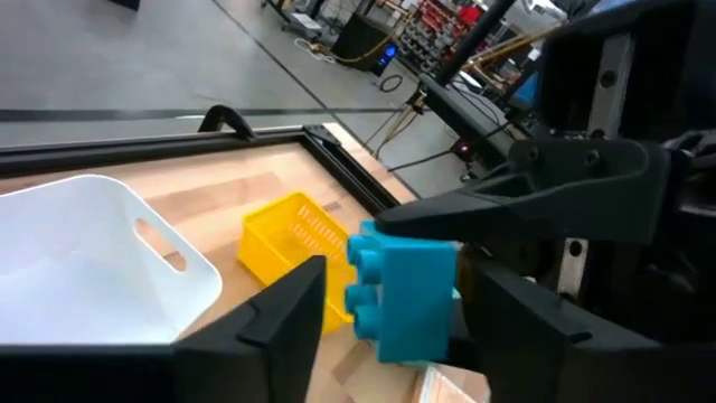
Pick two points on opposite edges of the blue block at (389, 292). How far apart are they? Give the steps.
Physical size ≈ 2.8 cm
Opposite edges: (347, 288), (452, 299)
Size in the image = √((452 − 347)² + (299 − 288)²) = 106 px
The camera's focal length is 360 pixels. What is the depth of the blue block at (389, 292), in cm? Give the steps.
Depth = focal length × physical size / size in the image = 360 × 2.8 / 106 = 9.5 cm
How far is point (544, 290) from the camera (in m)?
0.080
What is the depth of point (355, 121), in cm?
365.1
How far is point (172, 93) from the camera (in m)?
2.256
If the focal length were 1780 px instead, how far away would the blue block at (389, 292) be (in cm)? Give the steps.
Depth = focal length × physical size / size in the image = 1780 × 2.8 / 106 = 47.0 cm
